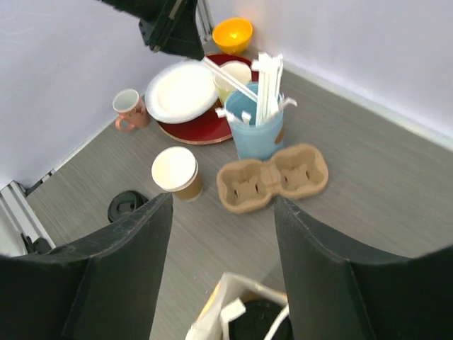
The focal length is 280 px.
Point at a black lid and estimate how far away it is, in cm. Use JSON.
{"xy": [126, 202], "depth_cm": 59.2}
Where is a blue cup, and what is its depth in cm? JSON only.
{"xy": [258, 142], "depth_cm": 52.3}
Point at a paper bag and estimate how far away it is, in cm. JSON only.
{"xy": [233, 286], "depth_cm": 28.0}
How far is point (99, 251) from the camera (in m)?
0.07
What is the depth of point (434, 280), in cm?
3.9
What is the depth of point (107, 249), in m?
0.07
